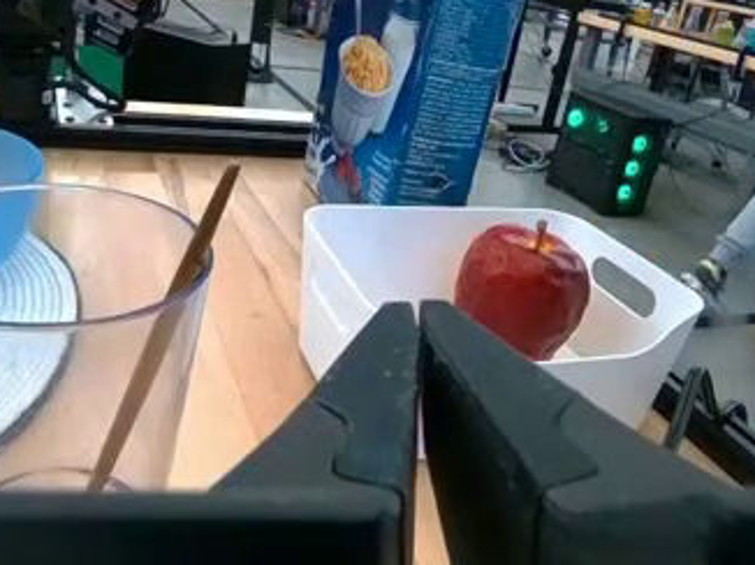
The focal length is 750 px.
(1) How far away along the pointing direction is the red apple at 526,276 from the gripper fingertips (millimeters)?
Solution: 276 mm
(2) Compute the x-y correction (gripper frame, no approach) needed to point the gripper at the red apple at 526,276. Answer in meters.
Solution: 0.094 m right; 0.118 m down
